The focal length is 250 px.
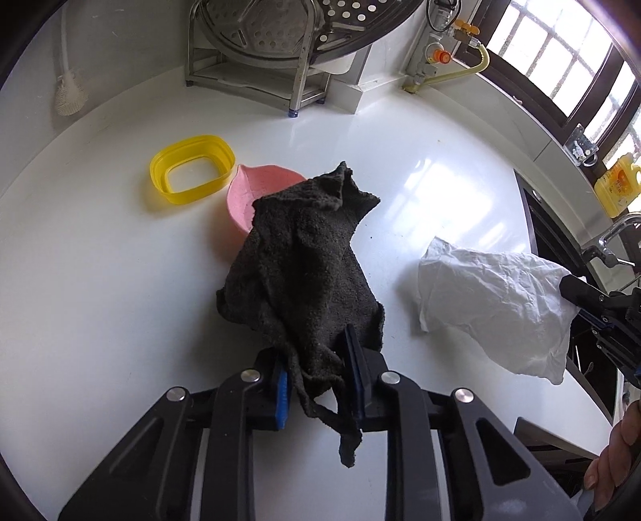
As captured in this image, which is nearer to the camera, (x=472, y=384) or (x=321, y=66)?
(x=472, y=384)

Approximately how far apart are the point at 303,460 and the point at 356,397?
0.247 feet

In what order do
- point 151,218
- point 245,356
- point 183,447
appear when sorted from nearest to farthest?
point 183,447
point 245,356
point 151,218

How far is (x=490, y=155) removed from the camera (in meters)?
0.392

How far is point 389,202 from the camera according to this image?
21.6 centimetres

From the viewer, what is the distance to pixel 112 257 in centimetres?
13.2

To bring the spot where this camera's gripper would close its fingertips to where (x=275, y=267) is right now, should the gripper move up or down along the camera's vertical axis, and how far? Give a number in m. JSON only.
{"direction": "up", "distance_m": 0.035}

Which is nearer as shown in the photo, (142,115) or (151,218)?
(151,218)

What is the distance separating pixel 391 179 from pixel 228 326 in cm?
20.6

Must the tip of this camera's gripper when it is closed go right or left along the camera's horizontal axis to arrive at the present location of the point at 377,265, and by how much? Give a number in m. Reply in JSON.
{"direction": "right", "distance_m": 0.043}

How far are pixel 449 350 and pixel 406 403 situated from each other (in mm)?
121

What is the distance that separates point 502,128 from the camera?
0.400m

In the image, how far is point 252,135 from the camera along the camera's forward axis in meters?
0.224

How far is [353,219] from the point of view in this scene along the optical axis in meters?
0.116

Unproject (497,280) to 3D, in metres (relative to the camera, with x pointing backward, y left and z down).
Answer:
(-0.128, -0.114, 0.008)

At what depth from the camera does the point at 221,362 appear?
12.4cm

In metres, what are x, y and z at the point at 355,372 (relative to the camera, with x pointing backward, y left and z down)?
(-0.084, -0.013, 0.038)

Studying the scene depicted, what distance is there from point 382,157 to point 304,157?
0.094 metres

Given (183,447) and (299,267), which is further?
(299,267)

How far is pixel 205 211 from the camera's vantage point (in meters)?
0.168

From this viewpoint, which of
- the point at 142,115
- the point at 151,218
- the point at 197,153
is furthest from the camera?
the point at 142,115

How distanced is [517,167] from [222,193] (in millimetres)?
663

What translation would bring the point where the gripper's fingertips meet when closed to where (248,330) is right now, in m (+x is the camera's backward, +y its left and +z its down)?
(-0.007, 0.042, 0.002)

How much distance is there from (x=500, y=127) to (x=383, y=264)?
0.564 m

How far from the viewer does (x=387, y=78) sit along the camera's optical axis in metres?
0.340

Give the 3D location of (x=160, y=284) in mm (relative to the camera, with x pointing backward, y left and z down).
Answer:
(-135, 104, 10)

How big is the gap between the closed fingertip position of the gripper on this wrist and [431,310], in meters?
0.083
